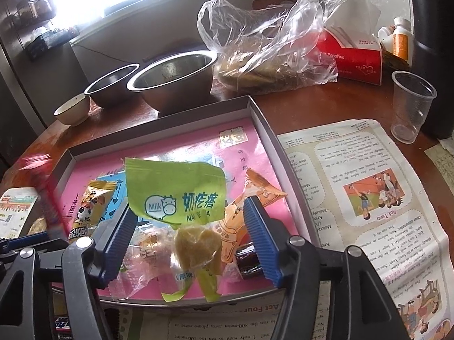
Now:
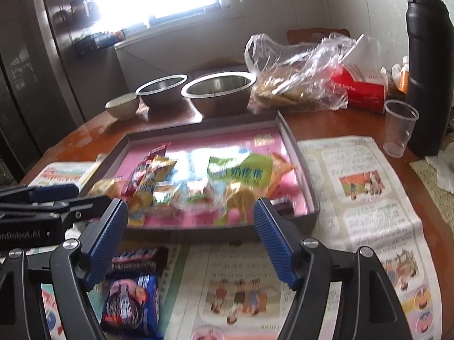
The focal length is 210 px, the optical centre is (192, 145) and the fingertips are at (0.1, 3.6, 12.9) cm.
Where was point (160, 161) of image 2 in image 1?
[97, 188]
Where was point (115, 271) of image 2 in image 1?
out of view
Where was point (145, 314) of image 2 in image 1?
out of view
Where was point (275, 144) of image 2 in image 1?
[248, 143]
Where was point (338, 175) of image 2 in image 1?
[342, 182]
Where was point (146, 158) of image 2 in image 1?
[88, 181]
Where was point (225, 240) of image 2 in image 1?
[186, 307]
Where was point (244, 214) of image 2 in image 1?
[210, 265]
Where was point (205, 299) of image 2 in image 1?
out of view
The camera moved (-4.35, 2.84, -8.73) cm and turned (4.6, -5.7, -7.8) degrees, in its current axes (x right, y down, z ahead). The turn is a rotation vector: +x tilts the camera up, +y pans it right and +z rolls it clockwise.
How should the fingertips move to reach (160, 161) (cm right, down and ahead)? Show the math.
Same point in image 1: (97, 188)
Lens distortion: too large to triangulate
Depth ~ 30.3 cm
Right of the camera = (x - centre x) * depth / focal length = (160 - 192) * 30.3 / 210 = -4.6 cm
Down from the camera = (y - centre y) * depth / focal length = (161 - 145) * 30.3 / 210 = 2.3 cm
Offset = (right, down, depth) - fingertips = (-4.6, 2.3, 30.3) - (0.1, 3.6, 12.9) = (-4.7, -1.3, 17.4) cm
If I closed now, would that point be between the fingertips? no
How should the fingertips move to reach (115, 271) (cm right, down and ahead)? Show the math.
Same point in image 1: out of view, so can't triangulate
Depth ~ 17.5 cm
Right of the camera ~ -7.9 cm
Down from the camera ~ 12.9 cm
Offset = (right, down, depth) - fingertips = (-7.9, 12.9, 17.5) - (0.1, 3.6, 12.9) = (-8.0, 9.3, 4.6) cm
If I closed now, would that point be between the fingertips? no
